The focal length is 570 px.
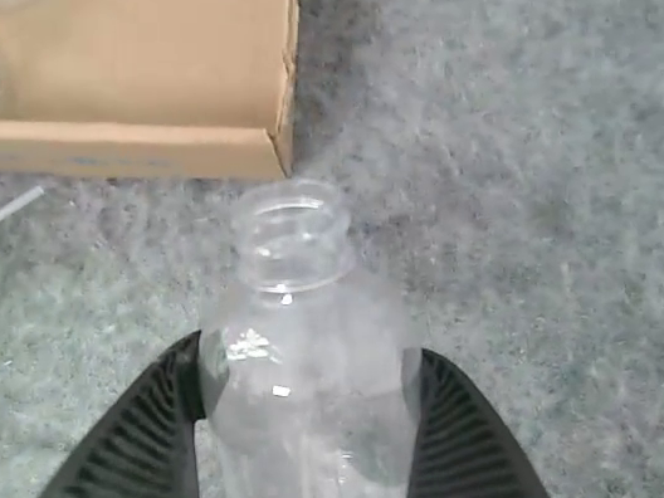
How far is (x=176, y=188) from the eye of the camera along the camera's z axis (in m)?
0.205

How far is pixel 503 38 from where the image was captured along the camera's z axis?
20.4 cm

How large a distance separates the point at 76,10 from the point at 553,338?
0.208 metres

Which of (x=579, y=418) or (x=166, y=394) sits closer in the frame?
(x=166, y=394)

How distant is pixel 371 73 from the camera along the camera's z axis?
0.206m

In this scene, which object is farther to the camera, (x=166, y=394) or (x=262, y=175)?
(x=262, y=175)

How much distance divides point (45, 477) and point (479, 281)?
0.552 feet

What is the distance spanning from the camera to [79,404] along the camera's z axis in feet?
0.660

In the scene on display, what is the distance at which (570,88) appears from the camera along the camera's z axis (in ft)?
0.662

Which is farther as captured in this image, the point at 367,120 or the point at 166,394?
the point at 367,120

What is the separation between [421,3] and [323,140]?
0.198ft

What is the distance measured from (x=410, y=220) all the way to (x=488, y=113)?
0.153 feet

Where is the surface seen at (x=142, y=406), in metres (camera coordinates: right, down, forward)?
(-0.035, 0.029, 0.104)

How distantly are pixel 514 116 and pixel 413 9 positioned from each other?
2.08 inches

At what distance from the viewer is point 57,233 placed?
0.676 ft

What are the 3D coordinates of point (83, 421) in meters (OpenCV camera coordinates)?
(-0.088, 0.062, 0.201)

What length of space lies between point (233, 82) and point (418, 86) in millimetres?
66

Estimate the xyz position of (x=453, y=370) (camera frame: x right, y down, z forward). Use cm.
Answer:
(2.6, 2.6, 11.9)

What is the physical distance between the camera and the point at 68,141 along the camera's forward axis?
15.6cm

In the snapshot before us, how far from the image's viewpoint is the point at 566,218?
0.651 ft

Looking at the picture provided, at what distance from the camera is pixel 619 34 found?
20.2 centimetres
